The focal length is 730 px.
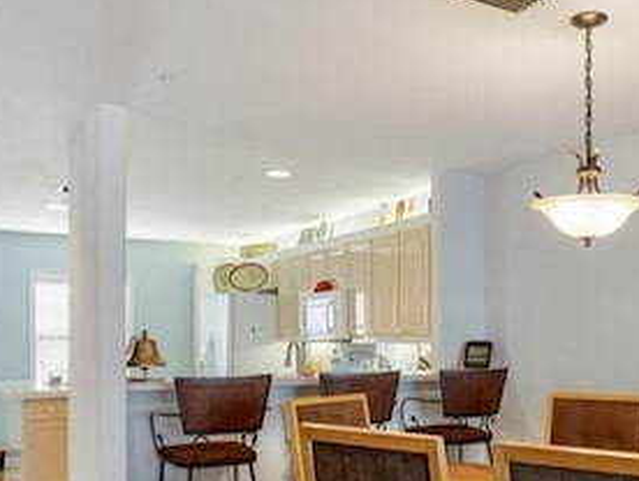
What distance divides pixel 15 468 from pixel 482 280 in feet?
12.7

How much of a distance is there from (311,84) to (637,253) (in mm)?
1933

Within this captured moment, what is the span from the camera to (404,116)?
145 inches

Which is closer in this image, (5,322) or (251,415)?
(251,415)

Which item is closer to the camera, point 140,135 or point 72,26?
point 72,26

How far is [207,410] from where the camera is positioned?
3.42 meters

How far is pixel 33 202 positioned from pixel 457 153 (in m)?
3.59

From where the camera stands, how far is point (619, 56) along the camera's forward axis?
9.37 ft

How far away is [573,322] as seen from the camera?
413 cm

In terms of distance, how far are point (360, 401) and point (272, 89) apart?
1420mm

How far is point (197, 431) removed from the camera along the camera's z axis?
11.1ft

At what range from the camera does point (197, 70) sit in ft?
10.4

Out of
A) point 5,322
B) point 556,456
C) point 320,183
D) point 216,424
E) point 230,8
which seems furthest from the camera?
point 5,322

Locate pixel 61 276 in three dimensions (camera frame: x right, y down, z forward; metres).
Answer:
(-2.73, 0.42, 8.17)

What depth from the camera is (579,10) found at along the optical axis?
247 centimetres

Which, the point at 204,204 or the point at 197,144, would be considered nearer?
the point at 197,144

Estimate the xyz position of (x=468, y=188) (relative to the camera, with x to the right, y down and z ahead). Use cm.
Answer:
(101, -33, 487)

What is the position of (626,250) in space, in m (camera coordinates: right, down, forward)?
(1.66, 0.06, 3.83)

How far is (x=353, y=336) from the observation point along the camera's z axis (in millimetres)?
5805

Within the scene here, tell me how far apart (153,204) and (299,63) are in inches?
141

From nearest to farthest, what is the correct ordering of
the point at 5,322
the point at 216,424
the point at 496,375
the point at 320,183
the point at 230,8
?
the point at 230,8, the point at 216,424, the point at 496,375, the point at 320,183, the point at 5,322

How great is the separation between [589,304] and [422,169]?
1413 millimetres

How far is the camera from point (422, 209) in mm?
5667
